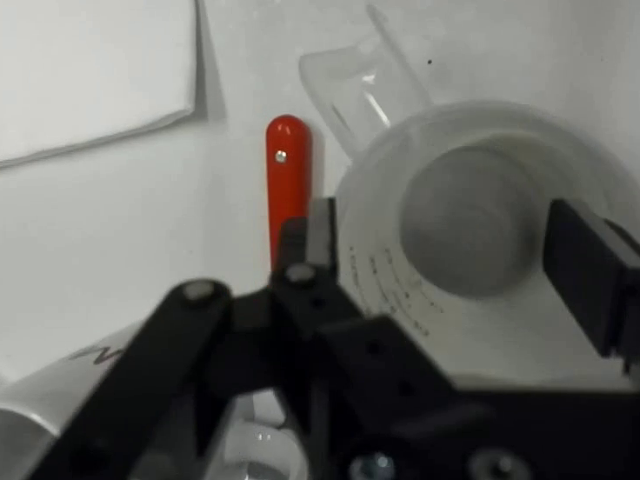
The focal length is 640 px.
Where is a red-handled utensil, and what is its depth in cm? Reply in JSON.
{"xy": [289, 176], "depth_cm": 26.1}
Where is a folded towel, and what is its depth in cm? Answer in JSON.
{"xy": [27, 27], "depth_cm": 31.3}
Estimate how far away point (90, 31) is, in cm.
29.9
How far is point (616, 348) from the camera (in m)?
0.136
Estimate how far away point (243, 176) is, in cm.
28.1
